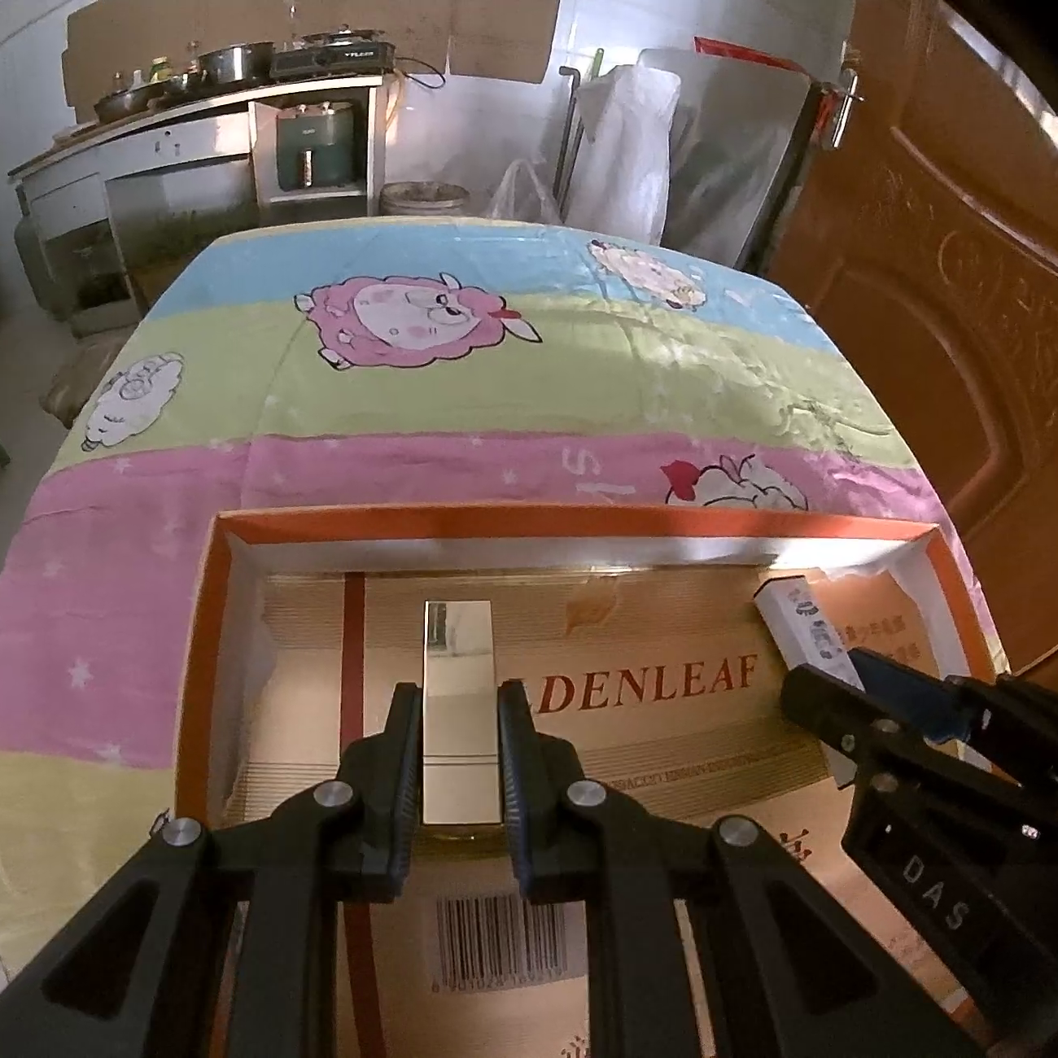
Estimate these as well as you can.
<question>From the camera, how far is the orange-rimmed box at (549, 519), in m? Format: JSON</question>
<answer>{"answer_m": 0.140}</answer>
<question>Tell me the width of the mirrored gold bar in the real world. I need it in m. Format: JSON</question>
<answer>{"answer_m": 0.016}</answer>
